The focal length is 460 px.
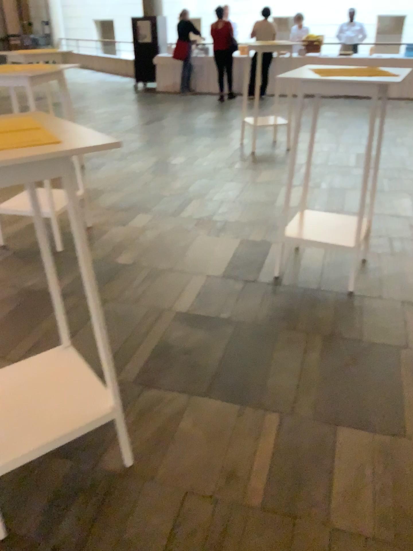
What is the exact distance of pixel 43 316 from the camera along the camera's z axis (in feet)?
8.54

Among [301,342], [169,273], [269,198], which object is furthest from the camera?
[269,198]

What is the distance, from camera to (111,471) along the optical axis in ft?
5.60

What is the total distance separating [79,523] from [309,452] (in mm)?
859

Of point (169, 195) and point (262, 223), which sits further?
point (169, 195)

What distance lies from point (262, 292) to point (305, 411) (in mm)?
965

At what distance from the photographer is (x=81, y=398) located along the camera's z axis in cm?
164

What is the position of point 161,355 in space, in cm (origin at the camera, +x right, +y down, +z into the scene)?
(-23, 40, 229)

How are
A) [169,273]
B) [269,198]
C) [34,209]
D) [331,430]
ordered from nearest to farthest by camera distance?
[34,209]
[331,430]
[169,273]
[269,198]

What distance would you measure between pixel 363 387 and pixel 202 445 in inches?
30.9

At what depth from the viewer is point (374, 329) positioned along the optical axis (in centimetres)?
245

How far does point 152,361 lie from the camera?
225 cm

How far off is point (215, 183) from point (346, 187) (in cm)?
126

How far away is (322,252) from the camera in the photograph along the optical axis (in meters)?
3.26

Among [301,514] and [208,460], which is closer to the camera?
[301,514]

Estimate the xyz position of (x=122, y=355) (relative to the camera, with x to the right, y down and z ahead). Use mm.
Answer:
(-418, 400, 2287)

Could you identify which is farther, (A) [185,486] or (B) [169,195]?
(B) [169,195]

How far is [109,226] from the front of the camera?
12.1ft

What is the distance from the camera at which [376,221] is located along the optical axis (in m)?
3.66

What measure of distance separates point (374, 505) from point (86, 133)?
1.51 m

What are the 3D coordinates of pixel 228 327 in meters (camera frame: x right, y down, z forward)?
(0.11, 0.29, 2.50)

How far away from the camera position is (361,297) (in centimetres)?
274

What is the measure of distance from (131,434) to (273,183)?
330 cm
